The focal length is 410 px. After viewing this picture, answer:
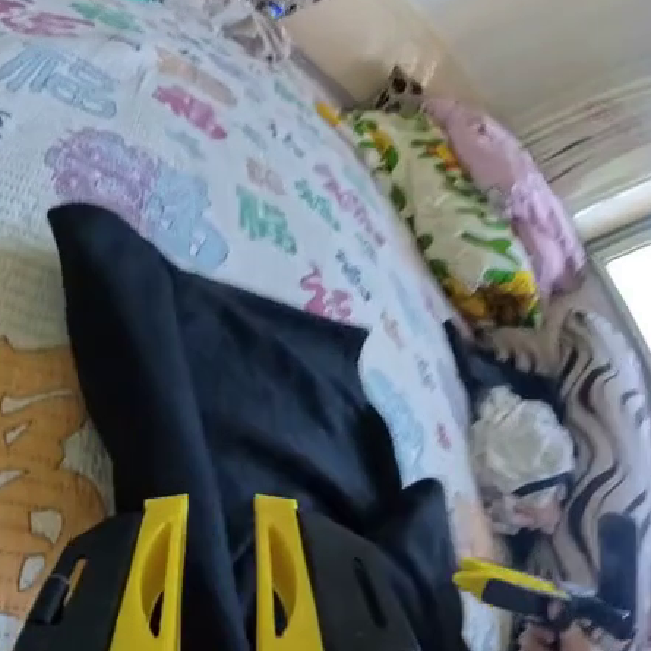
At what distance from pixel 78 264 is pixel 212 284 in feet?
0.577

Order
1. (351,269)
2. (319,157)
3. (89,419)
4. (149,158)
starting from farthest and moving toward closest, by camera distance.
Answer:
1. (319,157)
2. (351,269)
3. (149,158)
4. (89,419)

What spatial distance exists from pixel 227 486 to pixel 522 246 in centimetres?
171.0

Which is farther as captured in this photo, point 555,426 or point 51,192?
point 555,426

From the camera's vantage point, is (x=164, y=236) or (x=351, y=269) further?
(x=351, y=269)

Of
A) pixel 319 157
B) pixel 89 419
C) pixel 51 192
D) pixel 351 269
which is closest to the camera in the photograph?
pixel 89 419

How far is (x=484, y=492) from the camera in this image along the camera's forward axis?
0.908 metres

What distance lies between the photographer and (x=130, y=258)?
0.280 m

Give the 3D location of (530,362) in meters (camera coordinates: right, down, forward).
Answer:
(0.770, 0.083, 1.511)

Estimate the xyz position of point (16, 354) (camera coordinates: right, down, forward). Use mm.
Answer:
(-212, 4, 239)

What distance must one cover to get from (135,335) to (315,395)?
9.59 inches

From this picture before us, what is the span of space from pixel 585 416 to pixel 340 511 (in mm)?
1027

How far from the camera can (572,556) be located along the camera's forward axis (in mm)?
801

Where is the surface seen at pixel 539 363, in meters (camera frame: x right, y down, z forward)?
(0.806, 0.084, 1.508)

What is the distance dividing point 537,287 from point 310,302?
1393 millimetres

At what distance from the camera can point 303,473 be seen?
0.384m

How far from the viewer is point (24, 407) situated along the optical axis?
222 mm

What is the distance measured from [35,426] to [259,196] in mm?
540

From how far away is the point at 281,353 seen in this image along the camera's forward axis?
0.444m

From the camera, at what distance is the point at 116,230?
282mm

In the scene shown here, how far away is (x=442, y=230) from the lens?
1.563 metres

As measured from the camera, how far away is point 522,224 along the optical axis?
1679 mm

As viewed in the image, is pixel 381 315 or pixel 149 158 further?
pixel 381 315
